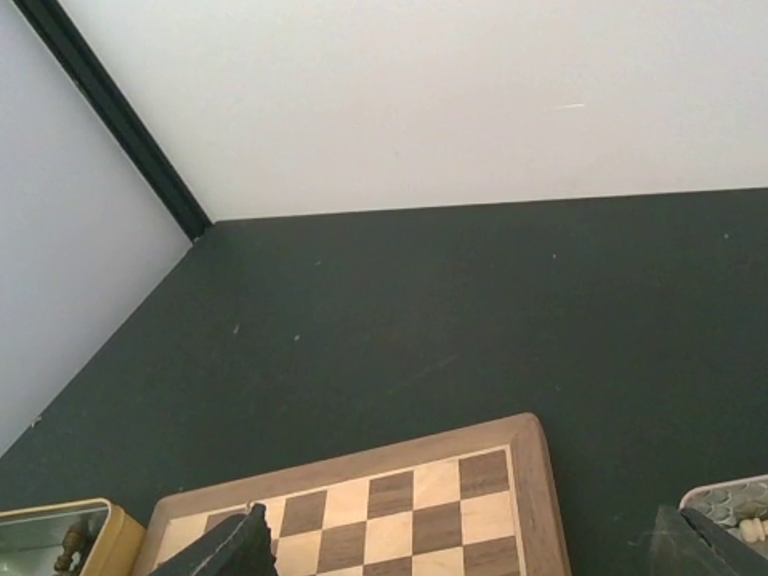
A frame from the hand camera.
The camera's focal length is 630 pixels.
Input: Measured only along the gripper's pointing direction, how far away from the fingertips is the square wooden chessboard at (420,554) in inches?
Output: 7.6
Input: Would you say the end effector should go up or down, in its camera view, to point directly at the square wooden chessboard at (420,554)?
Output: down
